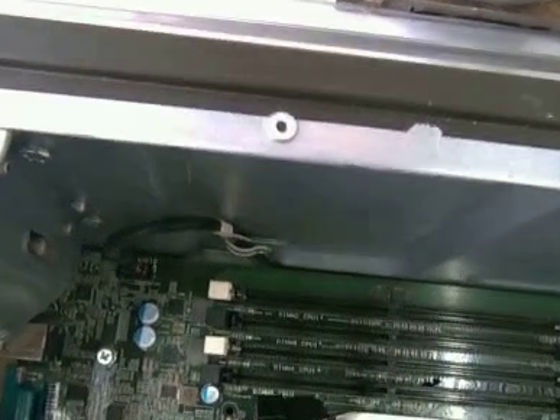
true distance pixel (284, 377) to pixel (58, 242):
10.6 cm
pixel (58, 242) distance from viewpoint:
16.1 cm
farthest of pixel (484, 102) and pixel (372, 39):
pixel (372, 39)
depth excess of pixel (70, 380) over pixel (71, 262):
3.6 cm
